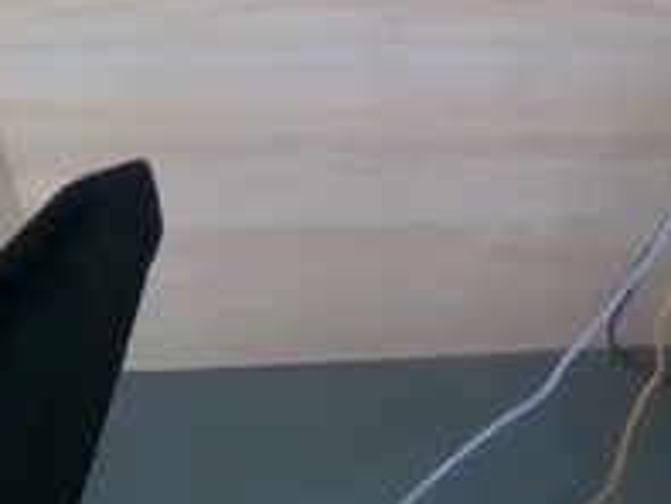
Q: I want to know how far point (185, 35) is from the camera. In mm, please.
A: 930
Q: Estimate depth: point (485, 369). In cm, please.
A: 121.3
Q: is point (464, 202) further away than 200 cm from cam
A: no
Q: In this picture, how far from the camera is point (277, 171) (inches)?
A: 40.7
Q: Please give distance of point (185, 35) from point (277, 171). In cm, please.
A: 15.8
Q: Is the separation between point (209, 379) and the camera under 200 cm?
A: yes
